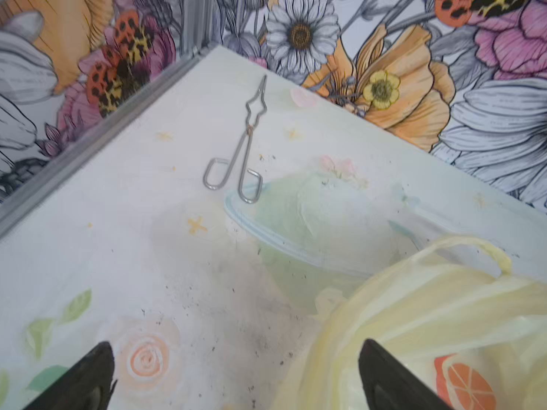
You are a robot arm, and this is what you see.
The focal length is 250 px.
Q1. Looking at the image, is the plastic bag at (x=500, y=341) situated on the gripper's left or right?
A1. Easy: right.

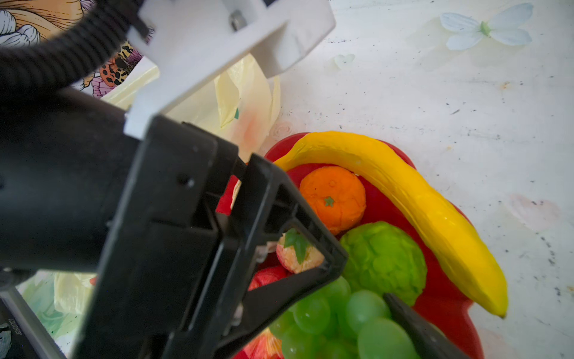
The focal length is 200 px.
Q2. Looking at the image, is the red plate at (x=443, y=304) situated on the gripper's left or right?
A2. Easy: right.

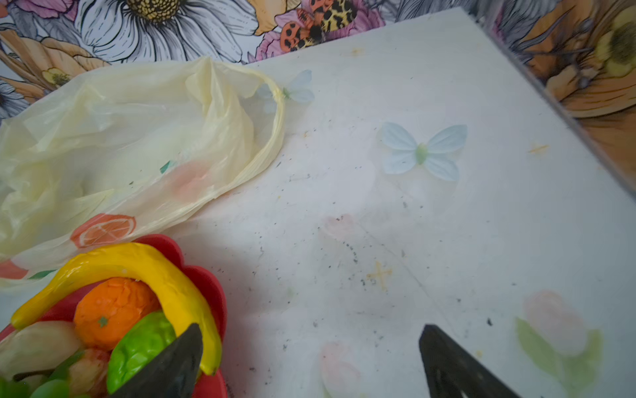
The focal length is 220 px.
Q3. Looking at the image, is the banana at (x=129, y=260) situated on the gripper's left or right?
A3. Easy: left.

